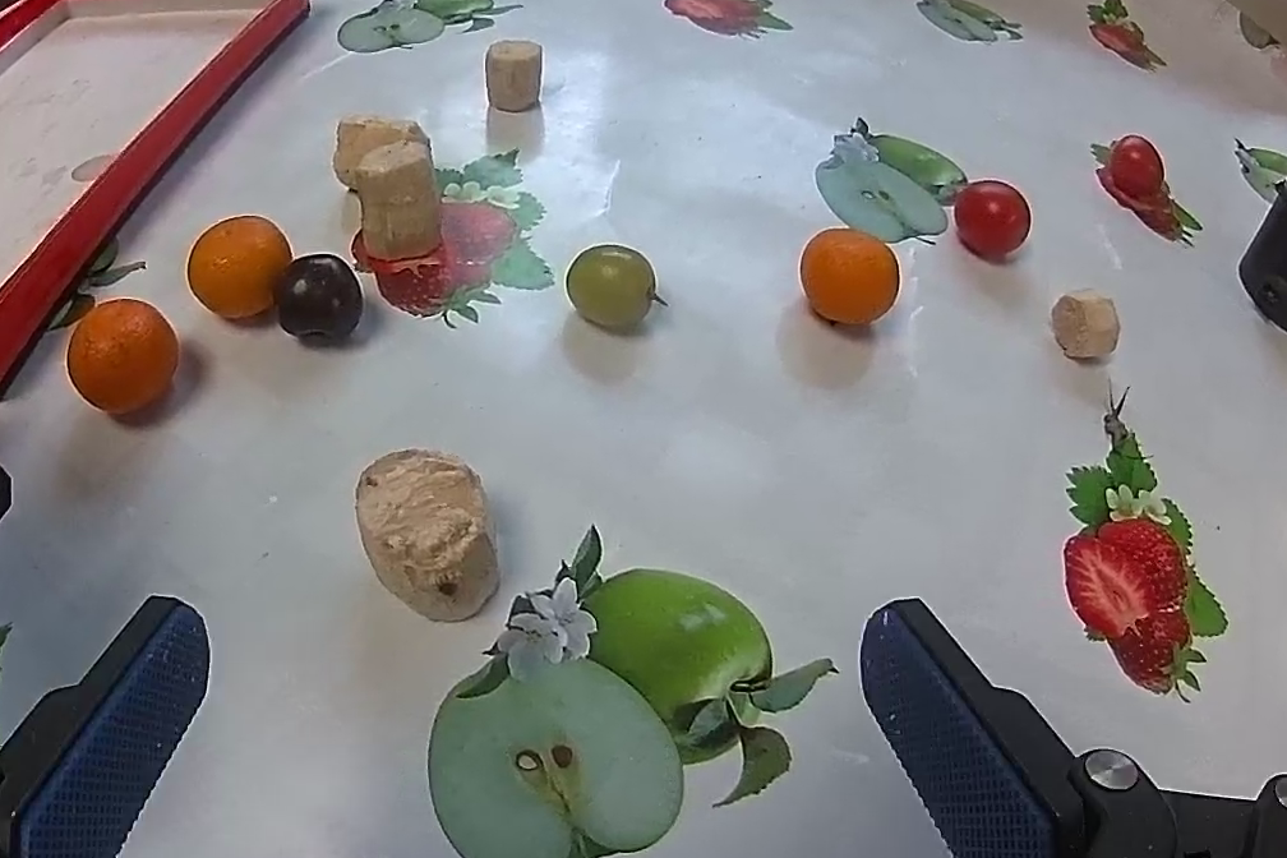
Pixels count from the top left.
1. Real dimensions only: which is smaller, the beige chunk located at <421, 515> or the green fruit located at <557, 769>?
the beige chunk
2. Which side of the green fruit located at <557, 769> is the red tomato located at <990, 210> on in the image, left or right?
right
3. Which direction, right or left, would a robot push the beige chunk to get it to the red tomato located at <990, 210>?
right
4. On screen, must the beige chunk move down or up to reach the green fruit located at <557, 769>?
down
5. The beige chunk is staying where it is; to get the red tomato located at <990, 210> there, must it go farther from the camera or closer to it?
closer
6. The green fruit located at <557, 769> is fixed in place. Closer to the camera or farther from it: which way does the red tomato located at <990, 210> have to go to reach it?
closer
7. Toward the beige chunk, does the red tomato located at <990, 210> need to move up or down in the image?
down
